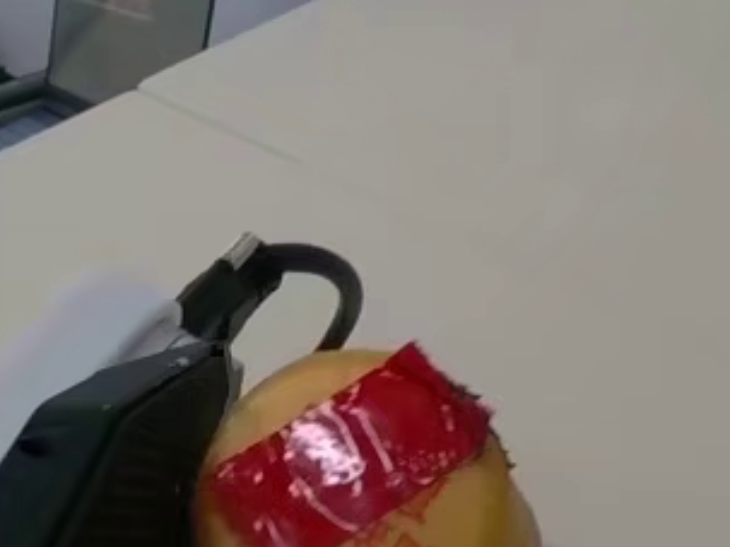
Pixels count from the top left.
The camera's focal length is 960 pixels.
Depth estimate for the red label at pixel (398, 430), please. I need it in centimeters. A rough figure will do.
About 8 centimeters.
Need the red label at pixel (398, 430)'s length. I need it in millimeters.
Around 24 millimeters long.
